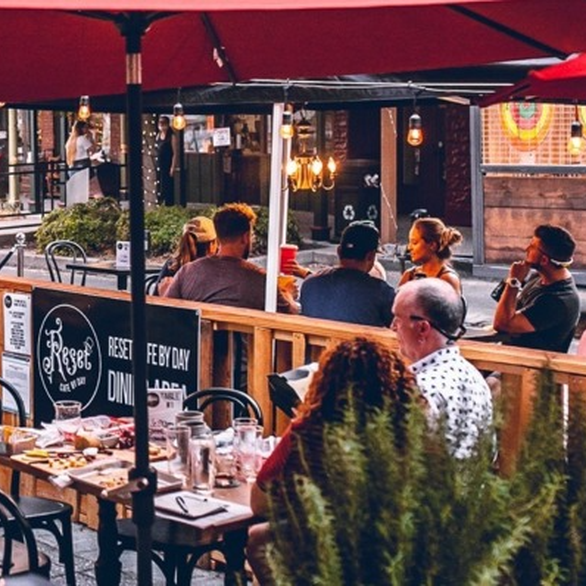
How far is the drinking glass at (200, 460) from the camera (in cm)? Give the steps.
Edges: (203, 434), (203, 493)
Physical span ≈ 21.0 cm
Span in the image = 493 − 434 = 59 px
Focal length ≈ 1420 px
Distance from the camera = focal length × physical span ÷ span in the image = 1420 × 21.0 ÷ 59 = 505.4 cm
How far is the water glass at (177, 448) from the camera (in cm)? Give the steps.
Edges: (179, 423), (183, 479)
Physical span ≈ 20.3 cm
Span in the image = √((183 − 179)² + (479 − 423)²) = 56 px
Distance from the camera = focal length × physical span ÷ span in the image = 1420 × 20.3 ÷ 56 = 514.8 cm
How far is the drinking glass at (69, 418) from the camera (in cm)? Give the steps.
Edges: (70, 400), (70, 441)
Physical span ≈ 16.6 cm
Span in the image = 441 − 400 = 41 px
Distance from the camera = focal length × physical span ÷ span in the image = 1420 × 16.6 ÷ 41 = 574.9 cm
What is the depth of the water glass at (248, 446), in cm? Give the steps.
Edges: (248, 418), (248, 482)
Physical span ≈ 23.2 cm
Span in the image = 482 − 418 = 64 px
Distance from the camera = focal length × physical span ÷ span in the image = 1420 × 23.2 ÷ 64 = 514.8 cm
